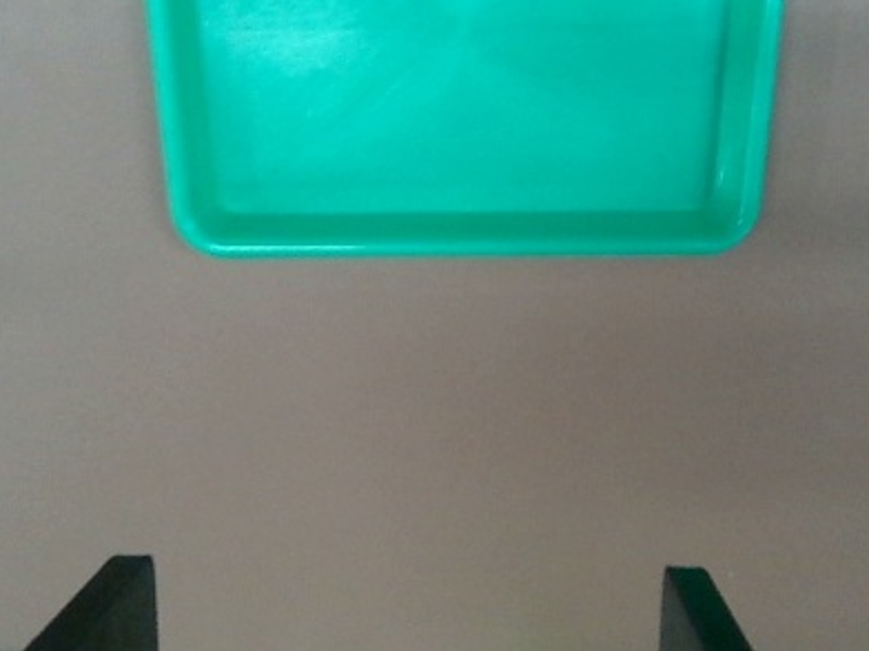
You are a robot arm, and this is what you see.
(1) How far left or right should I steer the arm to line up with the green tray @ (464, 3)? Roughly is fine.
Solution: Right by 1 cm.
(2) How far forward until the jaws are level with the green tray? Roughly is fine.
Solution: 33 cm.
(3) Where does the green tray lie vertically with respect to the gripper's line of approach, according to the wrist camera? Roughly is fine.
Solution: Up by 19 cm.
